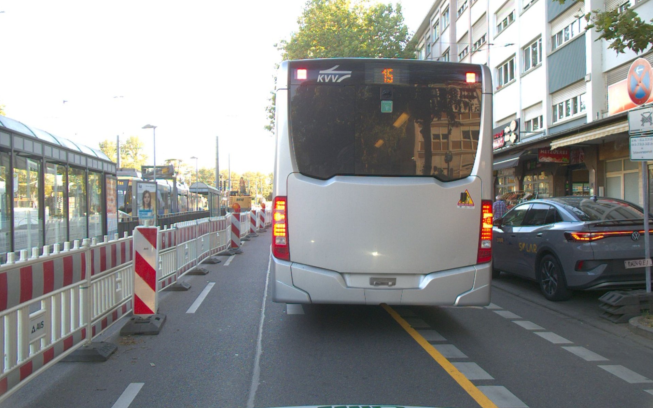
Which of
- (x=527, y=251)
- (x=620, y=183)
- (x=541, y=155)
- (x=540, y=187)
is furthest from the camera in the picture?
(x=540, y=187)

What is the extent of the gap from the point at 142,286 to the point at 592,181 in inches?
685

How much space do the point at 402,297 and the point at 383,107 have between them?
78.3 inches

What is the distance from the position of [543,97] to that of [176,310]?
19621 millimetres

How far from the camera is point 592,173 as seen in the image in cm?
1948

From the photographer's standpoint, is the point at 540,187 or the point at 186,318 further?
the point at 540,187

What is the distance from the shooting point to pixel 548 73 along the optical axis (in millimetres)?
22635

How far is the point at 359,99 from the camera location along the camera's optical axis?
6.08m

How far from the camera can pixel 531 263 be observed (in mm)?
9639

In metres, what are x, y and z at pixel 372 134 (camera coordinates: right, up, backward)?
(0.51, 0.73, -6.06)

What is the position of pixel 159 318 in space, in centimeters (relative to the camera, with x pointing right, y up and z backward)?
(-202, -132, -673)

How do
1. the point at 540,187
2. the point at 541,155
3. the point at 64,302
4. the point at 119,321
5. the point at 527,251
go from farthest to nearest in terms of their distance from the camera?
the point at 540,187 > the point at 541,155 > the point at 527,251 > the point at 119,321 > the point at 64,302

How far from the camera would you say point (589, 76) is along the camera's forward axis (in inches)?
752

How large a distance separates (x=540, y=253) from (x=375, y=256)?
460 cm

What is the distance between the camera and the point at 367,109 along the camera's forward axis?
6.06 metres

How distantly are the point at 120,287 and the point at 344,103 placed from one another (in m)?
3.38

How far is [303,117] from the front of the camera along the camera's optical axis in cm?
609

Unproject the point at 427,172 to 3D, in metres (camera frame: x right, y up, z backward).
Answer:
(1.11, 0.33, -6.06)

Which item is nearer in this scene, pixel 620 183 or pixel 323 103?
pixel 323 103

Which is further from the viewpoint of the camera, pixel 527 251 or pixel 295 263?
pixel 527 251

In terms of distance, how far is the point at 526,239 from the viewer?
32.0 ft

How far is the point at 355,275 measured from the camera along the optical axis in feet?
20.0

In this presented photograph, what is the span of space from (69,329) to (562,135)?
16.6 m
